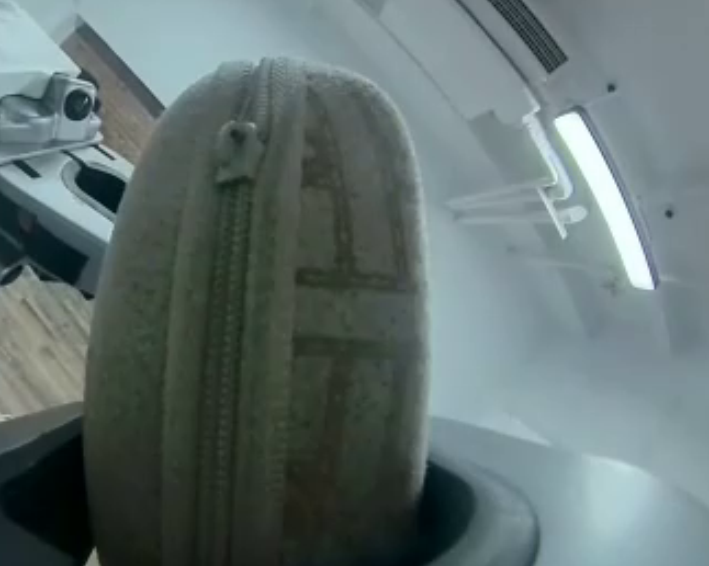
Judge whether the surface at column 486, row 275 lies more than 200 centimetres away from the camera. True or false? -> true
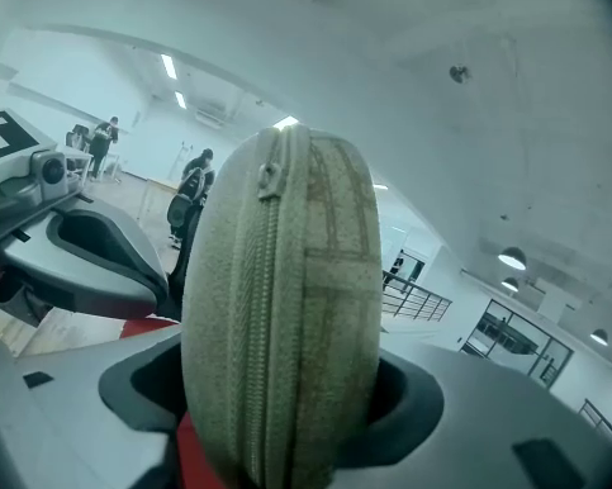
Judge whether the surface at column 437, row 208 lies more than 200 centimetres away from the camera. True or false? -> true
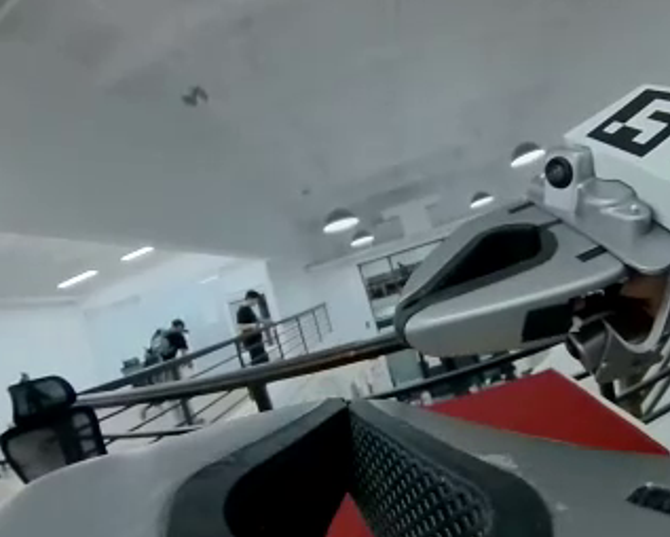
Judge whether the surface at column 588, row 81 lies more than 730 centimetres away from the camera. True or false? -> false
